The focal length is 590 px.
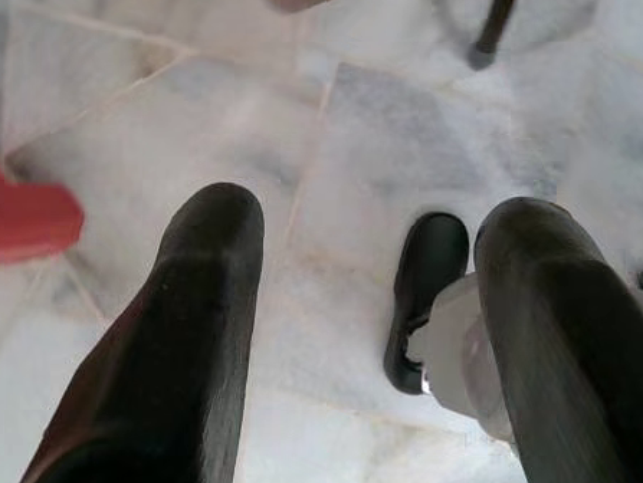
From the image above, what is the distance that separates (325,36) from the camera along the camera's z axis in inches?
24.51

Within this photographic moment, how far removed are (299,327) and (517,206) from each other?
508 millimetres

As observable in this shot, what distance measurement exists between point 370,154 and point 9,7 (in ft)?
1.411

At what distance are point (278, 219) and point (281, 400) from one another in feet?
0.669

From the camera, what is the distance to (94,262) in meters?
0.664

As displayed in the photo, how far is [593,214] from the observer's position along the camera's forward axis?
636mm

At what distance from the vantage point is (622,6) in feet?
1.990

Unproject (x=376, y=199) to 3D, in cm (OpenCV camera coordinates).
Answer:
(6.0, -4.6, 64.3)

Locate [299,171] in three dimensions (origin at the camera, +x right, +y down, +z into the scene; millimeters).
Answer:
(-24, -76, 643)

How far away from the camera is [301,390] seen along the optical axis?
670 millimetres

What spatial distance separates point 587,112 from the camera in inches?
24.49

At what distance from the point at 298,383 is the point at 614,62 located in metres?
0.493

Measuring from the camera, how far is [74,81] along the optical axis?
25.26 inches

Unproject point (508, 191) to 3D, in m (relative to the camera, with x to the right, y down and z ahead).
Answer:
(0.204, -0.054, 0.635)

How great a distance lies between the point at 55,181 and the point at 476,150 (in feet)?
1.532

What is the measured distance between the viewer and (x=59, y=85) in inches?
25.31

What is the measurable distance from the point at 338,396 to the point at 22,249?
0.364 m

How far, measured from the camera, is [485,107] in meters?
0.625
